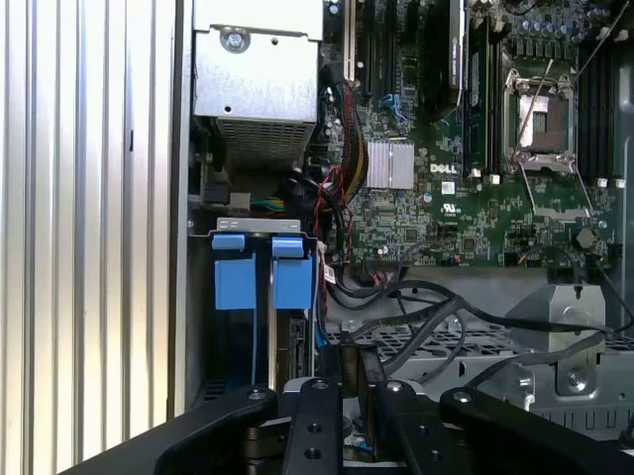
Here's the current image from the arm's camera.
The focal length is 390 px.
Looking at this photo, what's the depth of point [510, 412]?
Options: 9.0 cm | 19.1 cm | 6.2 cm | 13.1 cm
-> 9.0 cm
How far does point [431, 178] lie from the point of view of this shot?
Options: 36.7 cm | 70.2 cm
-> 36.7 cm
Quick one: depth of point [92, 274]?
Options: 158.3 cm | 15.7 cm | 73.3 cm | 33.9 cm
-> 33.9 cm
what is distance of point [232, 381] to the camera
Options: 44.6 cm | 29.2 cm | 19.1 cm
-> 29.2 cm
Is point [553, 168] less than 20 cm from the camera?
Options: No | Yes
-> No
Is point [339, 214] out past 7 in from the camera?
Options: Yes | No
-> Yes
